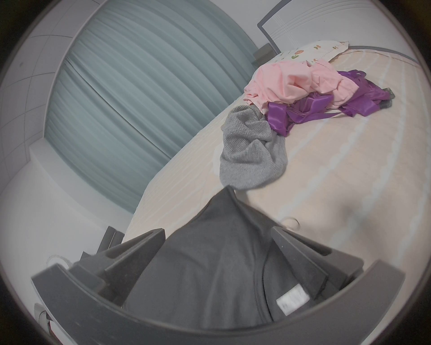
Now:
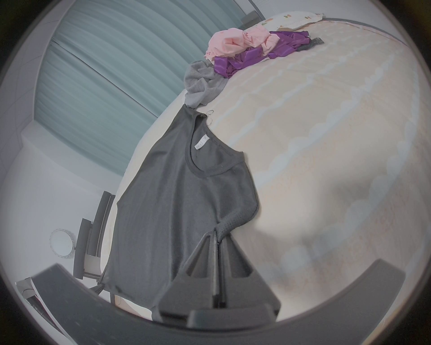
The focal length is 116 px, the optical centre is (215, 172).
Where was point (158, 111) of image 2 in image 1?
[171, 150]
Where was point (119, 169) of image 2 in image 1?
[127, 204]
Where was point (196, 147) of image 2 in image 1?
[281, 305]
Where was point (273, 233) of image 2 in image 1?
out of view
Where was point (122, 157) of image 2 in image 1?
[131, 193]
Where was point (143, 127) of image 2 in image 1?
[155, 165]
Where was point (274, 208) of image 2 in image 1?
out of view
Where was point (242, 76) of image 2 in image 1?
[316, 142]
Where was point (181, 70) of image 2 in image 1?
[196, 109]
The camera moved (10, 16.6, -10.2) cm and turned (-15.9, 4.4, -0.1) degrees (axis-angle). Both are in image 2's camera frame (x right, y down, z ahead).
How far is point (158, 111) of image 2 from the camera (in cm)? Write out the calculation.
In image 1: (171, 150)
Lens distortion: too large to triangulate
Depth by eye ≈ 135.9 cm
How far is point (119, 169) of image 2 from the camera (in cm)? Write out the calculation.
In image 1: (127, 204)
Lens distortion: too large to triangulate
Depth by eye ≈ 203.1 cm
